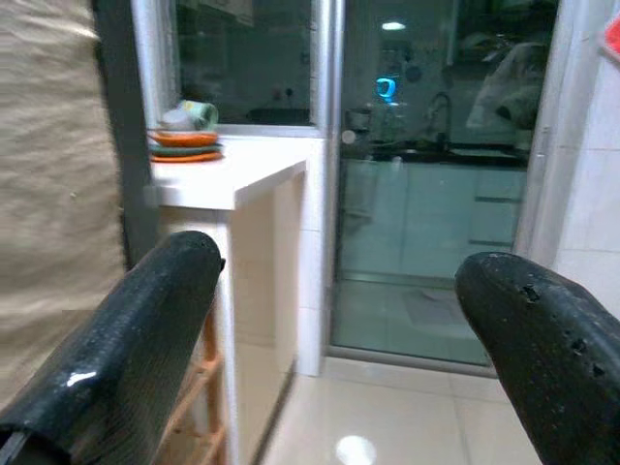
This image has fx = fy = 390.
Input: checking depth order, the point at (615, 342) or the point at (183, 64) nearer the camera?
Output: point at (615, 342)
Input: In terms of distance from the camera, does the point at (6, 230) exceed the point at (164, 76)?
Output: no
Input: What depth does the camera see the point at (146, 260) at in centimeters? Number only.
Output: 8.1
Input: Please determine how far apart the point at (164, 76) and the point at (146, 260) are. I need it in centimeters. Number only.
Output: 124.9
